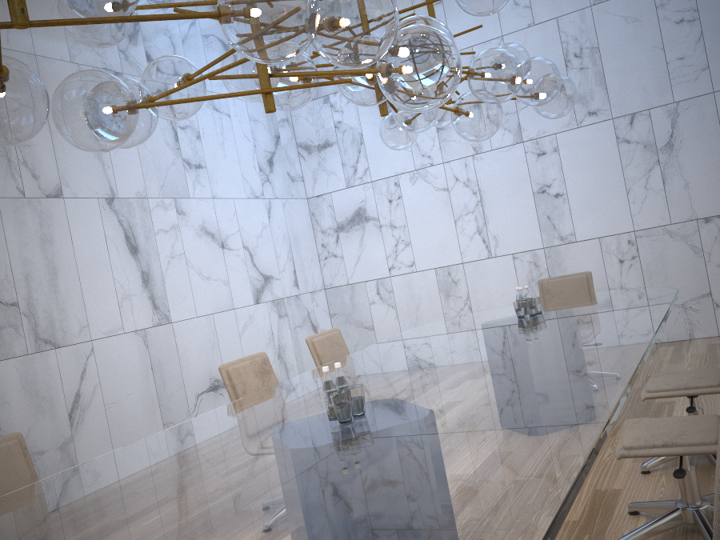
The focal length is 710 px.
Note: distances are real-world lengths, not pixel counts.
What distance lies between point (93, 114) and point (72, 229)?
4100 millimetres

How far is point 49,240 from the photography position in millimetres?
5887

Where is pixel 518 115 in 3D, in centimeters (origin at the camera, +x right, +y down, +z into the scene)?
(183, -179, 824)

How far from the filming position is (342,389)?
2.81 metres

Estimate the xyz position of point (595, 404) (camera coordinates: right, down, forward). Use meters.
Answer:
(0.74, 0.42, 2.24)

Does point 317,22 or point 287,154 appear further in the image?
point 287,154

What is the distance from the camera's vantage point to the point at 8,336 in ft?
17.7

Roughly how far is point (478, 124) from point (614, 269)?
4.67m

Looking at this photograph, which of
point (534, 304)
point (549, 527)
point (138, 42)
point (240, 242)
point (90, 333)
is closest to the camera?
point (549, 527)

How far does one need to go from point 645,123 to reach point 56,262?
6033 mm

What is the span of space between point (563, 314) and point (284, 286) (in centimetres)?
458

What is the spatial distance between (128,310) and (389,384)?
3.86 meters

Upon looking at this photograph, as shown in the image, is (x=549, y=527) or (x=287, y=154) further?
(x=287, y=154)

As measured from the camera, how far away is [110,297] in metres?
6.35

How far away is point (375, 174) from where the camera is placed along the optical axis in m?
9.13

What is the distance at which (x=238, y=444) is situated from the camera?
268 centimetres

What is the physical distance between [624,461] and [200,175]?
5317mm

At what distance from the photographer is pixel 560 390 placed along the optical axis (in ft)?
8.35

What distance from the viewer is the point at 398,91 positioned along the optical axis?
230cm

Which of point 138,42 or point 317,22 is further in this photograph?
point 138,42

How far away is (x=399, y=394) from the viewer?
10.0 ft

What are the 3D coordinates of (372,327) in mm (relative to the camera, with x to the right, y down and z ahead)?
(163, 759, 9343)

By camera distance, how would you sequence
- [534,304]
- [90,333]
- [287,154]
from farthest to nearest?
[287,154]
[90,333]
[534,304]
